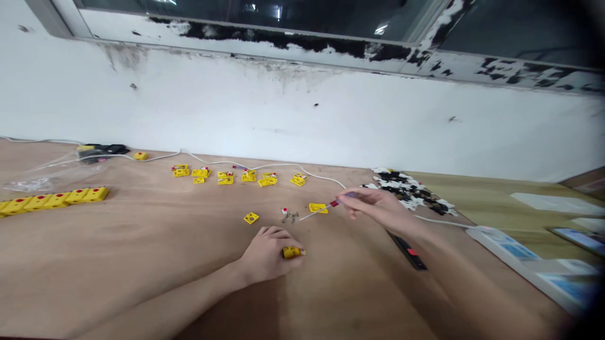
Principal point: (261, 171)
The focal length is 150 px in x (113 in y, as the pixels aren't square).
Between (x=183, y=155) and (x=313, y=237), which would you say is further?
(x=183, y=155)

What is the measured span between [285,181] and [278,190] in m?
0.056

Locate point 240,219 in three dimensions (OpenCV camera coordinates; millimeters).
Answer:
(-55, 171, 398)

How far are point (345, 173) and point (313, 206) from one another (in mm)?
297

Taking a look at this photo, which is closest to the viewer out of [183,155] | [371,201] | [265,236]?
[371,201]

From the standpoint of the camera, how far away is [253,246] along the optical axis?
1.024 ft

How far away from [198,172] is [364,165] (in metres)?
0.701

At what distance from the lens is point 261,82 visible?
43.7cm

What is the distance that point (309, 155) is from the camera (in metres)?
0.633

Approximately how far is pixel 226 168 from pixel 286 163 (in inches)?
9.87

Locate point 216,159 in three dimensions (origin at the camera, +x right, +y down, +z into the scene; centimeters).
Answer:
(-18.4, -6.0, 62.3)

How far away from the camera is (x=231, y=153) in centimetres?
63.7

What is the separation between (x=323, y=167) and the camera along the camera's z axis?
65.3cm

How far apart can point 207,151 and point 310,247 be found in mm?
560

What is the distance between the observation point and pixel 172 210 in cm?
40.1

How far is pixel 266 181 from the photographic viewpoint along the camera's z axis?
1.714ft

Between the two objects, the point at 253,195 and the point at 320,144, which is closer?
the point at 253,195

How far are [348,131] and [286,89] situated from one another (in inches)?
11.88

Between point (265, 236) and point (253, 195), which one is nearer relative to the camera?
point (265, 236)

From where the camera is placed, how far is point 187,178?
1.704 feet

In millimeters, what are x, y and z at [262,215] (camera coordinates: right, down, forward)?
(3, 162, 411)

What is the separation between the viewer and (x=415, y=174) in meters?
0.701

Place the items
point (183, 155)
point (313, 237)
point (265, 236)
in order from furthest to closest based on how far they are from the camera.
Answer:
point (183, 155) → point (313, 237) → point (265, 236)
